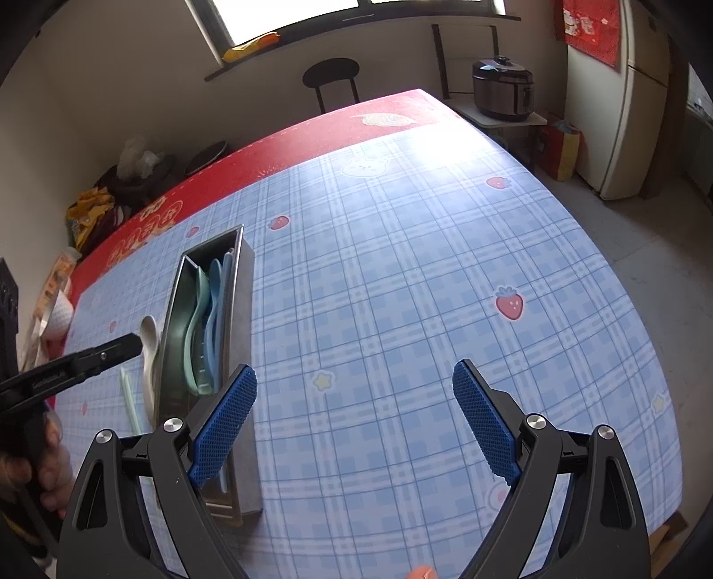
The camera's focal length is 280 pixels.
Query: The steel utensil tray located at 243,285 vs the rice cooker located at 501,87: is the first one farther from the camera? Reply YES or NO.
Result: NO
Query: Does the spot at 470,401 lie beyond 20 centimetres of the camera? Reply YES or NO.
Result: NO
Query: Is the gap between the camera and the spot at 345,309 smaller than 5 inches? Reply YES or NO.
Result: NO
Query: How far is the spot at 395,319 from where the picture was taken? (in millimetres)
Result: About 217 millimetres from the camera.
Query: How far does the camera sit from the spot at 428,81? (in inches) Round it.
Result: Close to 39 inches.
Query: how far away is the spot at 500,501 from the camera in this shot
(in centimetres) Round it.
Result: Its depth is about 12 centimetres.
